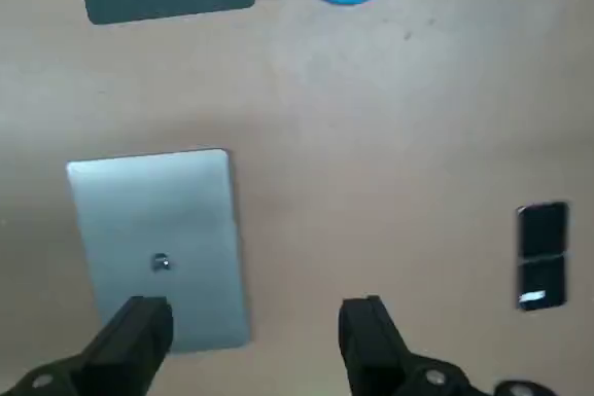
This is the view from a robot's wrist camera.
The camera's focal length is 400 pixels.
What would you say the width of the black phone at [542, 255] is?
0.072 metres wide.

